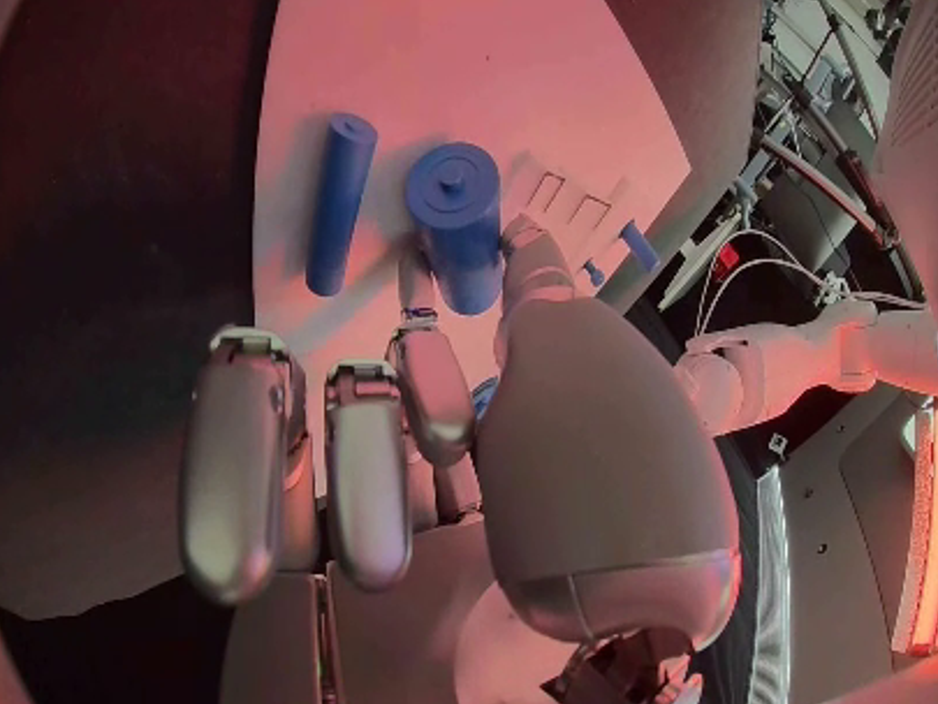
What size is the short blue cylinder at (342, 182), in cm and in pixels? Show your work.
Real size ≈ 4.9 cm
Opposite edges: (320, 295), (355, 118)
Size in the image = sqrt((355 - 320)^2 + (295 - 118)^2) = 180 px
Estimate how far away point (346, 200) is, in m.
0.081
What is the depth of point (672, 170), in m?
0.259
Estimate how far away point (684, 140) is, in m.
0.232
